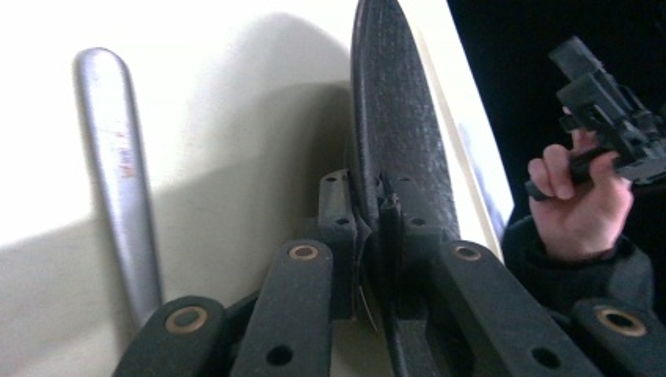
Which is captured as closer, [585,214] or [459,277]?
[459,277]

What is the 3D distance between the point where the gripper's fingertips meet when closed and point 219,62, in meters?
0.078

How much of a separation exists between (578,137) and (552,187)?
54 millimetres

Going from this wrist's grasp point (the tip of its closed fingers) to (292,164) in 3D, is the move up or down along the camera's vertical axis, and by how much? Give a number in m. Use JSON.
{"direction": "up", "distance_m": 0.018}

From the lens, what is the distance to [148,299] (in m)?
0.090

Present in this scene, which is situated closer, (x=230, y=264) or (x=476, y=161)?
(x=230, y=264)

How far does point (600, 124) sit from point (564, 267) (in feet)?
0.515

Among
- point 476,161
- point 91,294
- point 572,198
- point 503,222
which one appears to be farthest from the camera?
point 503,222

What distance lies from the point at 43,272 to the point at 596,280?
1.300 ft

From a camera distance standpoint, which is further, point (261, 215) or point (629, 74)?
point (629, 74)

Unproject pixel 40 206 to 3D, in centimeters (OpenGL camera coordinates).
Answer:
(-6.8, -0.4, -7.8)

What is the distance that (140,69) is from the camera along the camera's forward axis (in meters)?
0.104

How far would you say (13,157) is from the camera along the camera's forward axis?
76mm

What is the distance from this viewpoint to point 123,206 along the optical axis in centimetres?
9.1

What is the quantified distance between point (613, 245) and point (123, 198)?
0.393 meters

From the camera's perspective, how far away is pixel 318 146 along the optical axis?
0.544 feet

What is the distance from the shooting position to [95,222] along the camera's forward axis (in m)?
0.086

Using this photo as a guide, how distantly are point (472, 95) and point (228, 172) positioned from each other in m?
0.412

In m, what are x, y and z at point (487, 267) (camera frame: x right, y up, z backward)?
(0.030, -0.015, -0.065)

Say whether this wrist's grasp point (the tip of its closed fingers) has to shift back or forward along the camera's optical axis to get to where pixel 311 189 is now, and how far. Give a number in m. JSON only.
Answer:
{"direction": "forward", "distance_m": 0.041}

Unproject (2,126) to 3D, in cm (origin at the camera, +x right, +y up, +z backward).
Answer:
(-7.4, 1.4, -7.6)

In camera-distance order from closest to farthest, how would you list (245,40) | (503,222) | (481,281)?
1. (481,281)
2. (245,40)
3. (503,222)

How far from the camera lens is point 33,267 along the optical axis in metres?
0.075

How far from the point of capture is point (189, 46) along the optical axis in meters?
0.120

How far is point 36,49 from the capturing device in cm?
8.4

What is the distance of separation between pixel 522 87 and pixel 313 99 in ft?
3.490

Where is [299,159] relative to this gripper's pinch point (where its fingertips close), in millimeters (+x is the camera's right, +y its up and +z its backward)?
(-25, 21, -39)
